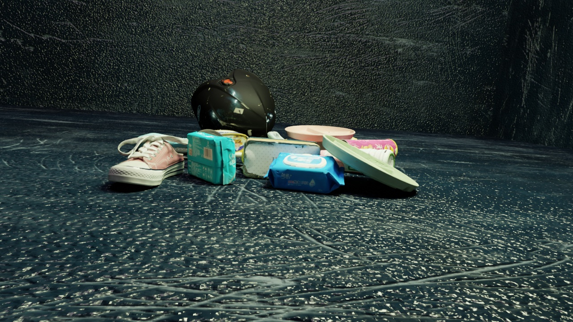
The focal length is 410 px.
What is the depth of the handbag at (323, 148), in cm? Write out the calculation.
Edge pixels: (318, 145), (357, 139)
Physical span parallel to the image plane ~ 13.5 cm
Apparent span = sqrt((357 - 318)**2 + (145 - 139)**2) = 39 px
Distance = focal length * physical span / apparent span = 410 * 13.5 / 39 = 141.9 cm
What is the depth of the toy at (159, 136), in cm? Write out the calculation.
Edge pixels: (131, 139), (187, 138)
Physical span parallel to the image plane ~ 15.9 cm
Apparent span = sqrt((187 - 131)**2 + (139 - 138)**2) = 56 px
Distance = focal length * physical span / apparent span = 410 * 15.9 / 56 = 116.4 cm
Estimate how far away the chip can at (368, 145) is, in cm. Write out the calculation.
Edge pixels: (344, 140), (397, 151)
Physical span parallel to the image plane ~ 16.9 cm
Apparent span = sqrt((397 - 344)**2 + (151 - 140)**2) = 54 px
Distance = focal length * physical span / apparent span = 410 * 16.9 / 54 = 128.3 cm
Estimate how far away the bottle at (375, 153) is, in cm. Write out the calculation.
Edge pixels: (320, 155), (393, 153)
Physical span parallel to the image plane ~ 19.1 cm
Apparent span = sqrt((393 - 320)**2 + (155 - 153)**2) = 73 px
Distance = focal length * physical span / apparent span = 410 * 19.1 / 73 = 107.3 cm
